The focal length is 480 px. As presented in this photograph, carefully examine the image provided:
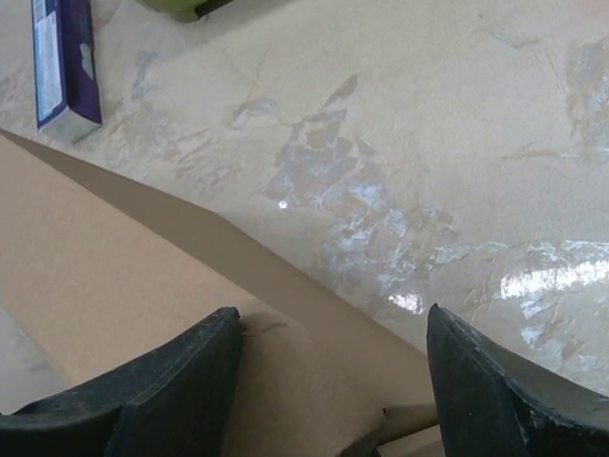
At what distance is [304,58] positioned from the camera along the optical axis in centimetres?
40.9

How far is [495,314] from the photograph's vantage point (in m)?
0.283

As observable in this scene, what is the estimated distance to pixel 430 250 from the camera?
1.030ft

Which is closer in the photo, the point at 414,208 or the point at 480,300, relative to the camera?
the point at 480,300

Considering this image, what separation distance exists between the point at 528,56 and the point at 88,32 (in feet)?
1.555

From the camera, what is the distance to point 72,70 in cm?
52.0

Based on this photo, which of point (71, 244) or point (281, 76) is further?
point (281, 76)

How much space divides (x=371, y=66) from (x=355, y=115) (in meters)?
0.041

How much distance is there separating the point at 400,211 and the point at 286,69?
16.9cm

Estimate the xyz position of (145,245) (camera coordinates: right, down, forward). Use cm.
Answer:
(-6.0, 0.7, 18.5)

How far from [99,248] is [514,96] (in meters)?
0.266

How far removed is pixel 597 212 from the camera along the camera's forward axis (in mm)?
270

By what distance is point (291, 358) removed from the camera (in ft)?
0.448

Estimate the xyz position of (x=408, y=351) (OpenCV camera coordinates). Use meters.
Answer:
(0.061, 0.071, 0.274)

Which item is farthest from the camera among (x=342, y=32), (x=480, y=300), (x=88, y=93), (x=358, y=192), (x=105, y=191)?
(x=88, y=93)

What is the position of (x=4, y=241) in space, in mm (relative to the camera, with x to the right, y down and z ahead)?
(-136, 6, 225)

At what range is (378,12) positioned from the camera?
1.260 feet

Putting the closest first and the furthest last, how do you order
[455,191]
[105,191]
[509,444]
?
1. [509,444]
2. [105,191]
3. [455,191]

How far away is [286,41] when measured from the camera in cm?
42.5

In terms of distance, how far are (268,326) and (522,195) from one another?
0.214 metres

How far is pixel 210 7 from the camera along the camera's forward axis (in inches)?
18.93

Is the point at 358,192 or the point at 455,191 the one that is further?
the point at 358,192

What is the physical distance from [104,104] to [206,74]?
0.450 ft
